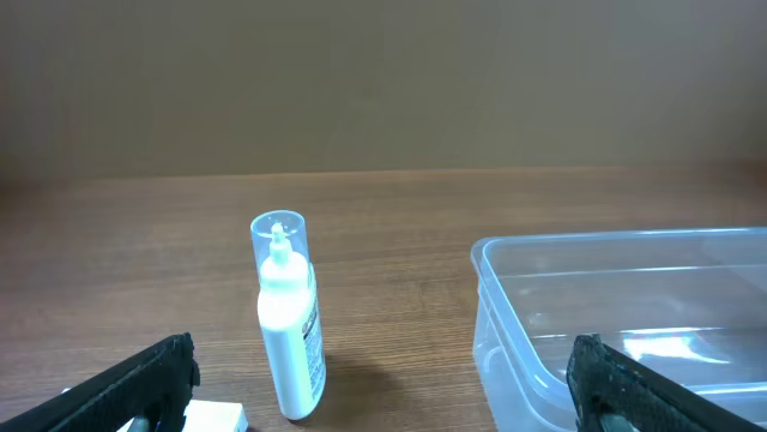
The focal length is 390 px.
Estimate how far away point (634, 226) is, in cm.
46.7
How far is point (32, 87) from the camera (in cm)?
51.0
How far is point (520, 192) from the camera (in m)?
0.544
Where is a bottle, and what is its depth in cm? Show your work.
Location: (289, 307)
Edge pixels: (259, 318), (317, 311)
Apparent span = sqrt((317 - 259)^2 + (318 - 311)^2) = 58 px
Physical span ≈ 3.2 cm
Depth = focal length * physical span / apparent span = 390 * 3.2 / 58 = 21.5 cm
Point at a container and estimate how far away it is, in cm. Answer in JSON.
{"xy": [662, 289], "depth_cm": 30.0}
